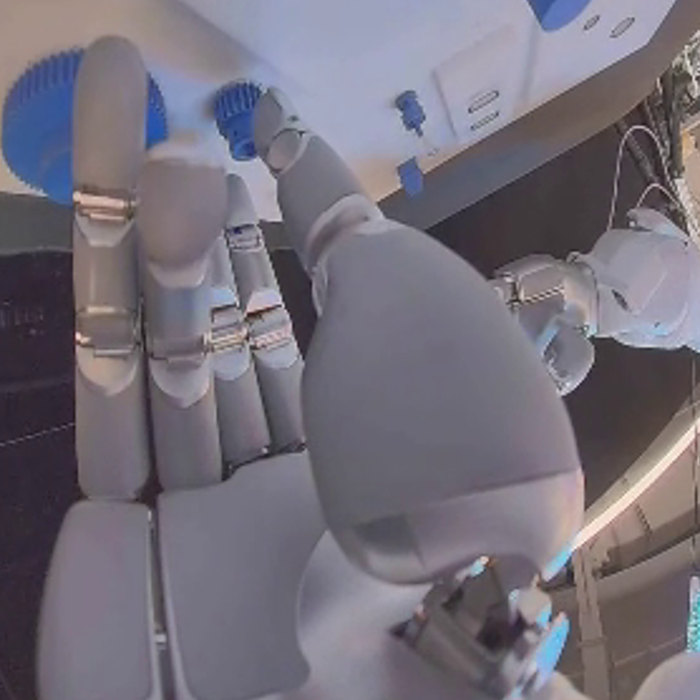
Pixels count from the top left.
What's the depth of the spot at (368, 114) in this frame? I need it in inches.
Approximately 6.9 in.
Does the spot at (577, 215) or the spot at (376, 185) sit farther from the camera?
That's the spot at (577, 215).
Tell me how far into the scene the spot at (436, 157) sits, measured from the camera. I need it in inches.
The depth is 11.6 in.
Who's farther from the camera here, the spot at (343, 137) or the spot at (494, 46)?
I'd go with the spot at (343, 137).
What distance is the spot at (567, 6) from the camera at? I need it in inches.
Somewhere near 2.1 in.
